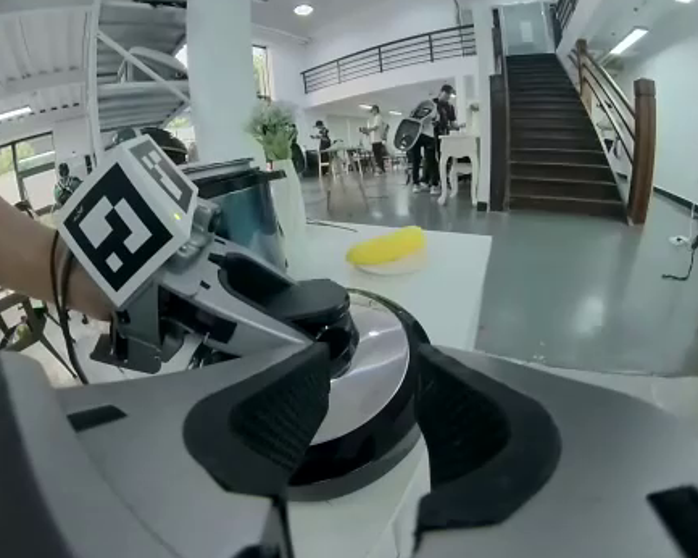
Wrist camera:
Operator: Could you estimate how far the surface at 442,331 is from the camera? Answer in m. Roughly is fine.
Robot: 0.29
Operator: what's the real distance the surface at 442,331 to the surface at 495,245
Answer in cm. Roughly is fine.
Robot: 154
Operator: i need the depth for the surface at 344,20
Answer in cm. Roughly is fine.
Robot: 469
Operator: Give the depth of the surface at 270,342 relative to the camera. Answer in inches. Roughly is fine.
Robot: 7
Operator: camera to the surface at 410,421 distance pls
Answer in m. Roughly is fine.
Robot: 0.17
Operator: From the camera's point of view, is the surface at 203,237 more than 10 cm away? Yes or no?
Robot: Yes
